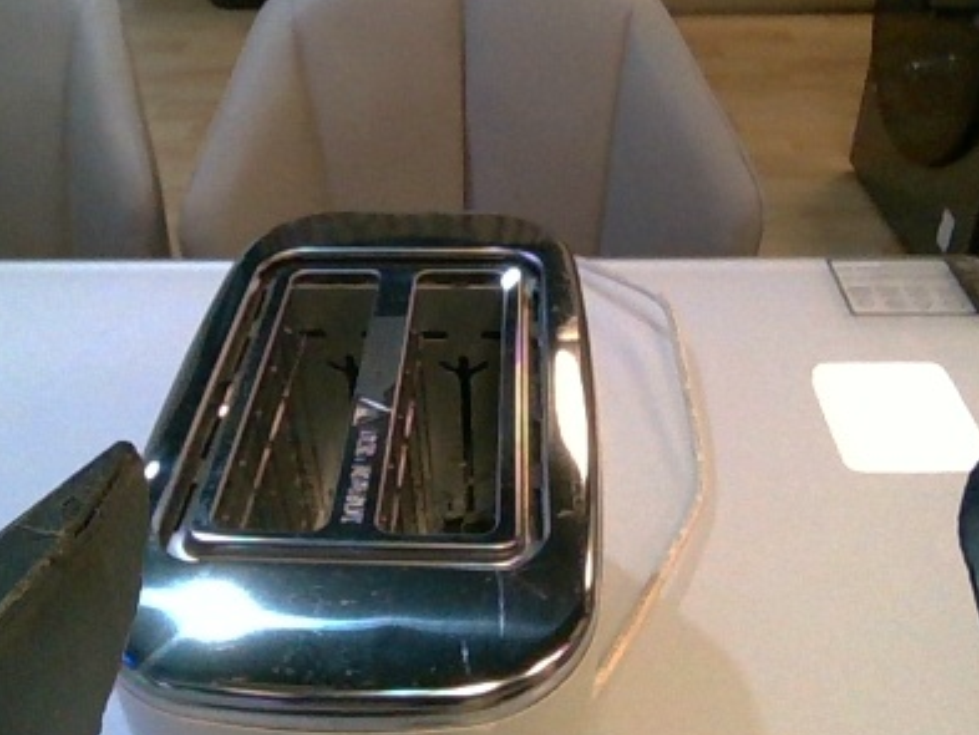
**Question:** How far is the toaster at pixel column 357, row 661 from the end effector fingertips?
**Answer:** 185 millimetres.

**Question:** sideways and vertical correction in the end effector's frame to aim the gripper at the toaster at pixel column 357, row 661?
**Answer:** Left by 38 millimetres, down by 152 millimetres.

